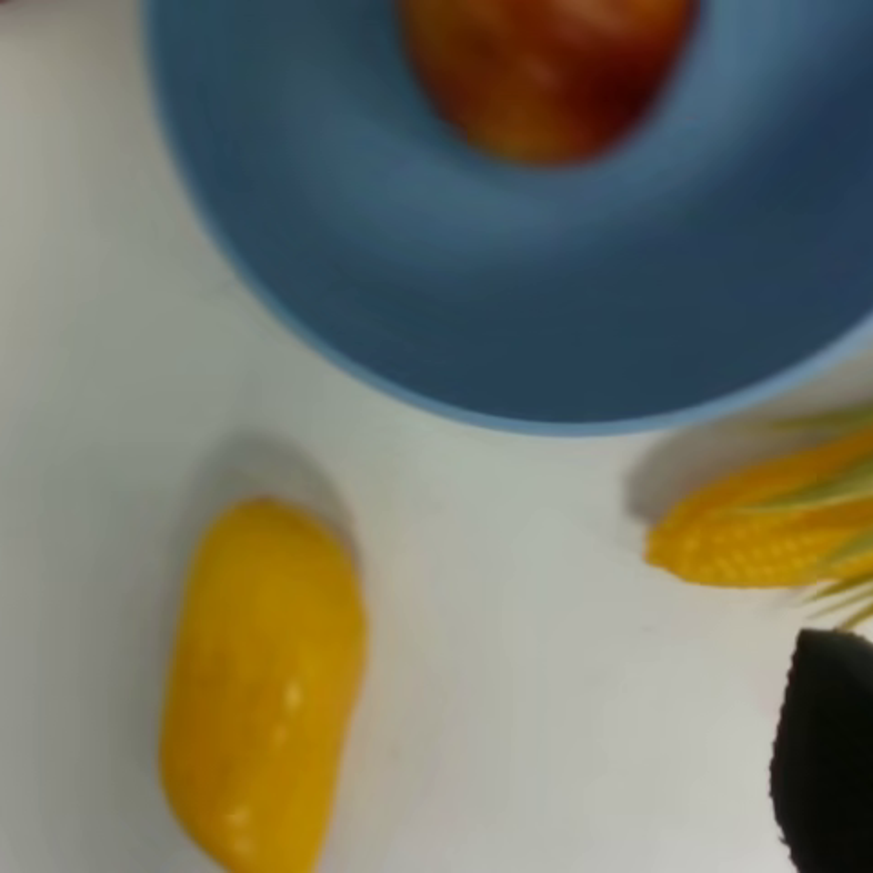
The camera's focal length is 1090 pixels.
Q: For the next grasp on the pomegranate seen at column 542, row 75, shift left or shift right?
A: Right.
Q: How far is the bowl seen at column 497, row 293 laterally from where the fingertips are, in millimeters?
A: Right: 41 mm.
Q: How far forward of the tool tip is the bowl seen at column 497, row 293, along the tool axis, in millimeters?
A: Roughly 217 mm.
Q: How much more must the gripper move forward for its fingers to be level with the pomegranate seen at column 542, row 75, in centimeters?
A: Roughly 18.7 cm.
